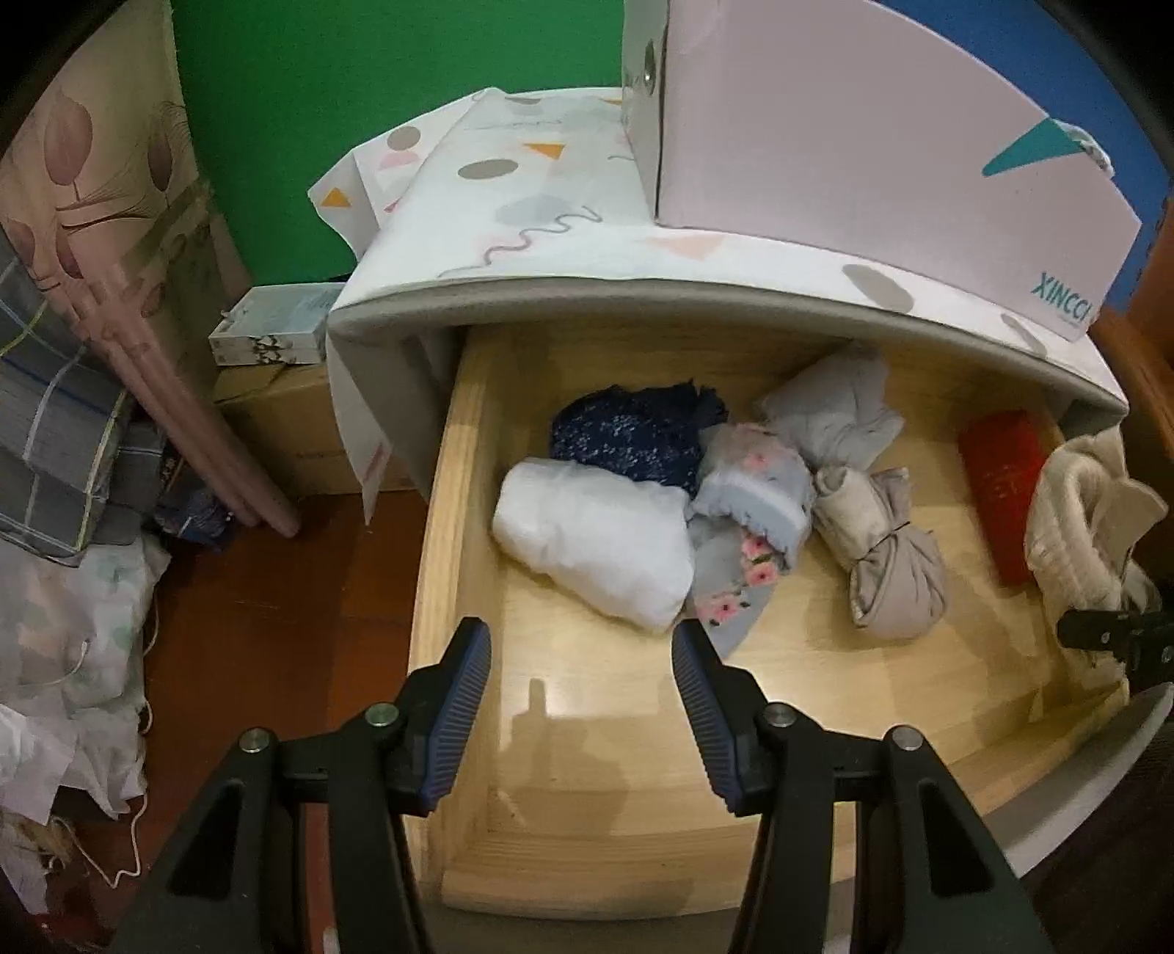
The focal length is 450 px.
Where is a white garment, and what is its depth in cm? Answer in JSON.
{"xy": [609, 538], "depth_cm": 19.8}
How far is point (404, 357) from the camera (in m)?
0.172
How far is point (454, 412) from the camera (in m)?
0.198
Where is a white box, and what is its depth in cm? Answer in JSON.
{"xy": [279, 323], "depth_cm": 45.4}
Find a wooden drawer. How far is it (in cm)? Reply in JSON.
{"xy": [580, 806], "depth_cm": 18.2}
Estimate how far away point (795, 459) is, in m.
0.198
